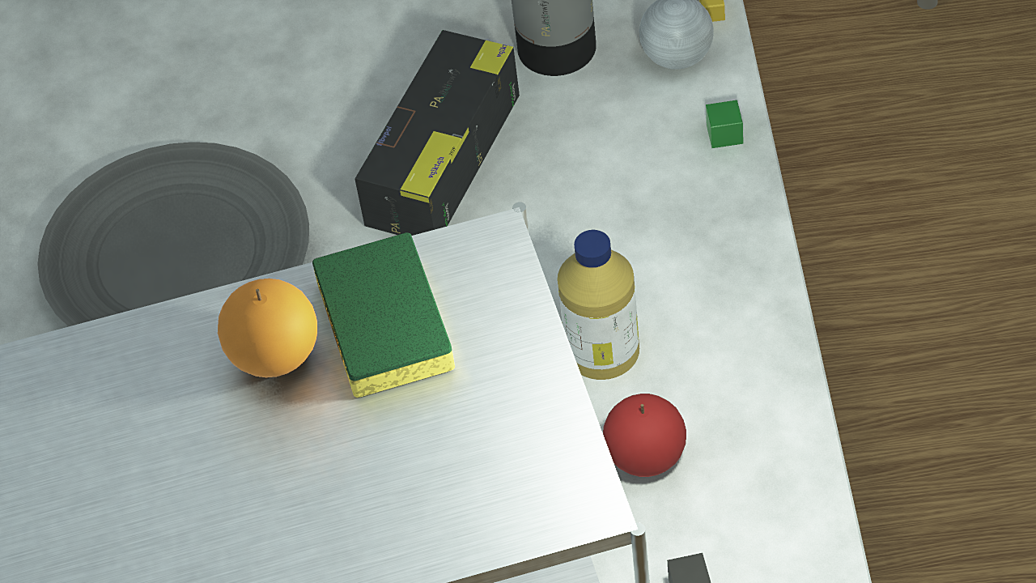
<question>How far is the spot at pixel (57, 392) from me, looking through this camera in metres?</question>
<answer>1.76</answer>
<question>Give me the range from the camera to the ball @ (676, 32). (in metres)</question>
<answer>2.29</answer>
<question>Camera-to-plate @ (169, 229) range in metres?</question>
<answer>2.26</answer>
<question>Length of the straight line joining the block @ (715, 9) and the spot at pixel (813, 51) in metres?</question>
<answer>1.01</answer>
